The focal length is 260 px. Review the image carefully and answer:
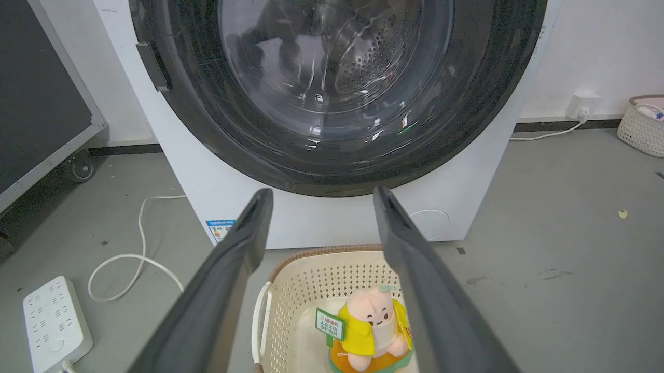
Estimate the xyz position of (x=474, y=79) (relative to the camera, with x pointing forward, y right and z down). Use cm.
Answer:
(33.2, 19.4, -13.6)

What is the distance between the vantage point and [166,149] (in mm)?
437

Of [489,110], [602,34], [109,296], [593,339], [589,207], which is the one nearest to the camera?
[489,110]

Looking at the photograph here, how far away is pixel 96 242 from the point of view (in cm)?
72.5

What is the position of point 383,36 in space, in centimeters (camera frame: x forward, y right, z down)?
(36.5, 7.9, -21.0)

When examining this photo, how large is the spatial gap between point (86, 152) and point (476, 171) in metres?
1.33

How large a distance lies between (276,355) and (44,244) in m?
0.86

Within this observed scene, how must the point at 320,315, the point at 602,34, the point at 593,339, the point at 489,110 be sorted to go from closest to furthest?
the point at 489,110, the point at 320,315, the point at 593,339, the point at 602,34

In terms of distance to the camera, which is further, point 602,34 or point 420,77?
point 602,34

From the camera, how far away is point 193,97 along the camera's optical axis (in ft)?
1.17

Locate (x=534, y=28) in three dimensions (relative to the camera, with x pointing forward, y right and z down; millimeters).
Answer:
(283, 242, -180)

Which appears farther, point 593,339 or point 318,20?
point 593,339

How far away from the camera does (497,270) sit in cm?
58.2

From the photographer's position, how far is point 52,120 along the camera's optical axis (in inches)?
31.97

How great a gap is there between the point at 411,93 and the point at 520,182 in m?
0.66

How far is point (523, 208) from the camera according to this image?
72.1 centimetres

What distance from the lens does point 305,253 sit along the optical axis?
1.498 feet

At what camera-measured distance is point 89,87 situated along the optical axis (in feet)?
3.05

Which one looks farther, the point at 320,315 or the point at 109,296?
the point at 109,296

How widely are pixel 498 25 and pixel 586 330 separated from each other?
1.957ft

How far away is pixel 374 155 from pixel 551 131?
41.95 inches

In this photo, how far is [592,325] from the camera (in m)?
0.47

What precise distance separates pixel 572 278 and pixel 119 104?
5.050 feet
